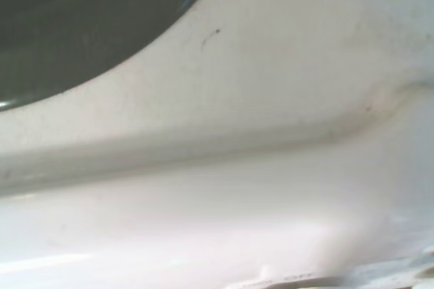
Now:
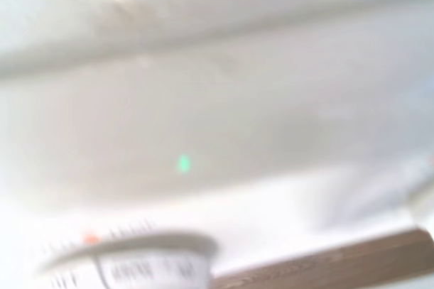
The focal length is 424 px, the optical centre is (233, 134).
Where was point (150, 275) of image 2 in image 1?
out of view
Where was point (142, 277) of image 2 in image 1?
out of view
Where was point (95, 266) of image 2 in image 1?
out of view
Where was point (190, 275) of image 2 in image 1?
out of view
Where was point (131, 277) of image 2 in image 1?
out of view
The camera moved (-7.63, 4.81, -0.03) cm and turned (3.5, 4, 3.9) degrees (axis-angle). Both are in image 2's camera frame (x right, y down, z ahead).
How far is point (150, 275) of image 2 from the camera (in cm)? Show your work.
Same point in image 1: out of view, so can't triangulate
Depth by eye ≈ 12.4 cm
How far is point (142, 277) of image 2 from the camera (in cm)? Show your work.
Same point in image 1: out of view, so can't triangulate
Depth by eye ≈ 12.3 cm
